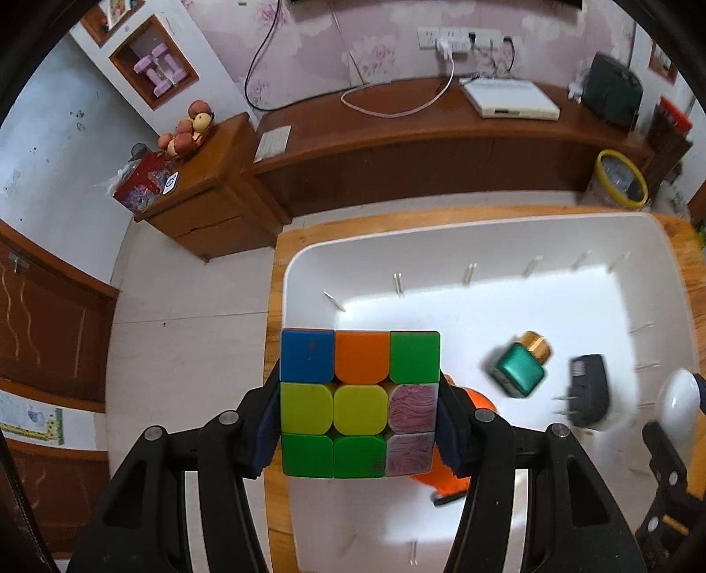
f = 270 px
Please report the distance between the lens and the bottle seen at (521, 370).
0.153 m
Determine the physical width of the cube seen at (360, 403).
0.018 m
How far apart are the bottle seen at (521, 370) and the cube seen at (360, 403) in real space, point to point?
0.131 m
